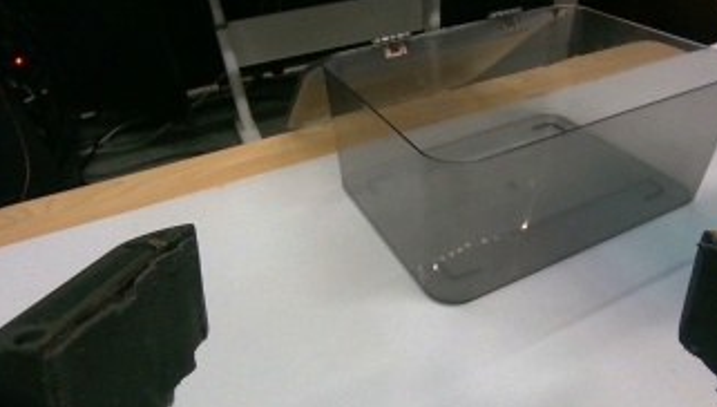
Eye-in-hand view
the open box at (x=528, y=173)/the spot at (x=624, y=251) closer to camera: the open box at (x=528, y=173)
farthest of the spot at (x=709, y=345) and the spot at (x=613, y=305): the spot at (x=613, y=305)
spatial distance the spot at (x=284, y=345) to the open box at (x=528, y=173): 16.1 cm
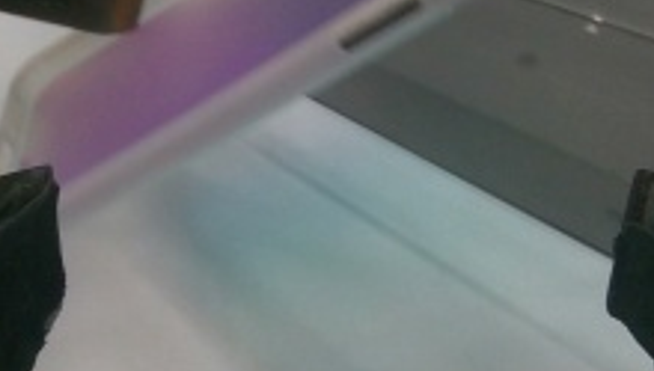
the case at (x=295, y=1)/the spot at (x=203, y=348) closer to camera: the case at (x=295, y=1)
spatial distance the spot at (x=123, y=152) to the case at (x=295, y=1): 5.5 cm
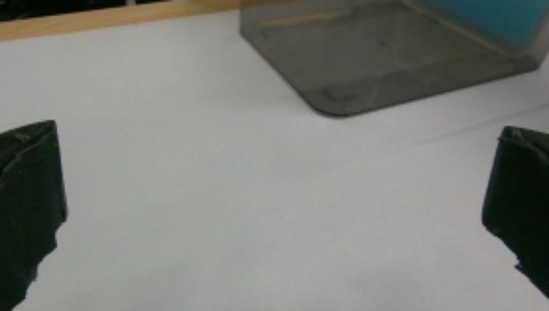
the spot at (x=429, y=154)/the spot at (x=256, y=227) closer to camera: the spot at (x=256, y=227)
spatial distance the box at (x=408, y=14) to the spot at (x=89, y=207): 22.1 cm
